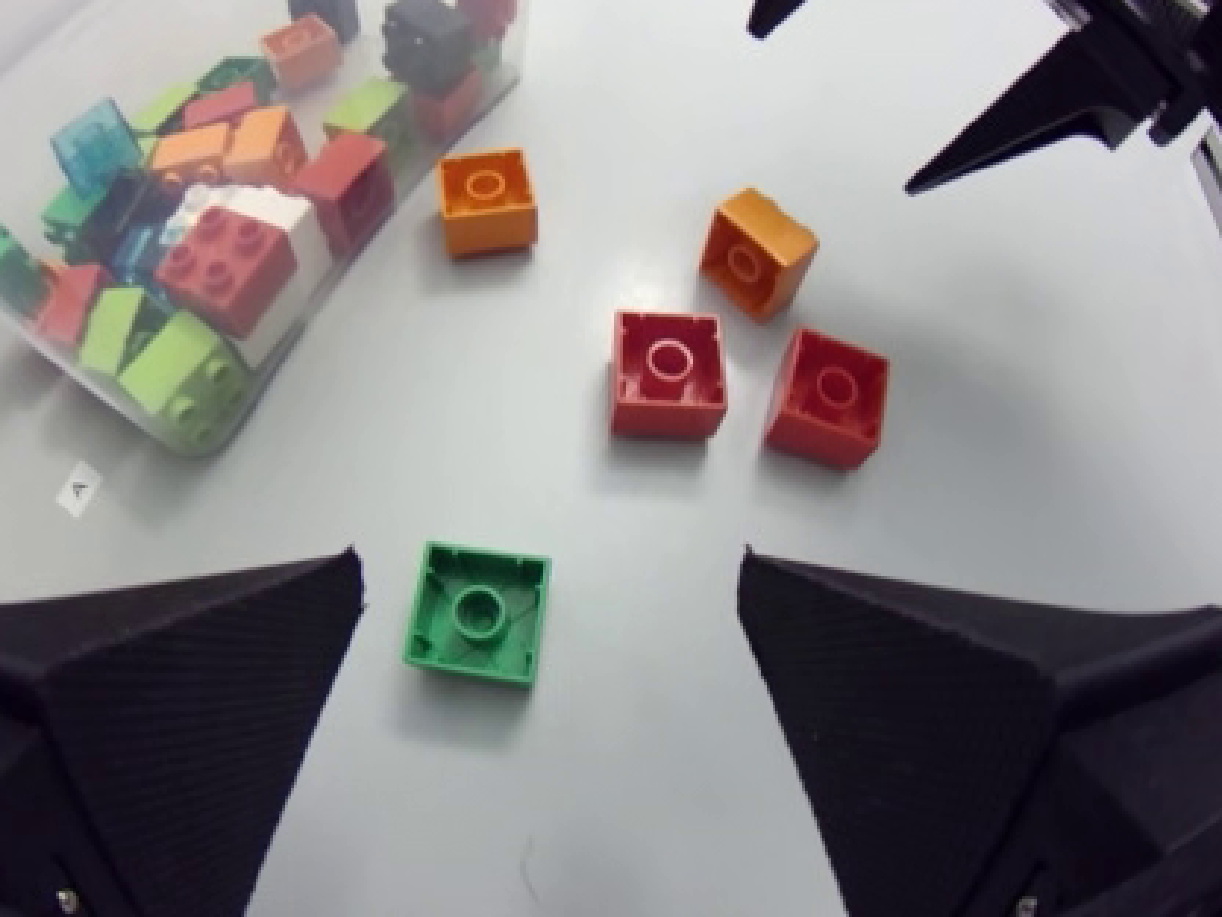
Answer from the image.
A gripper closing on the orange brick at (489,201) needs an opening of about 0.03 m.
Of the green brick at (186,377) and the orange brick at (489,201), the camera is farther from the orange brick.
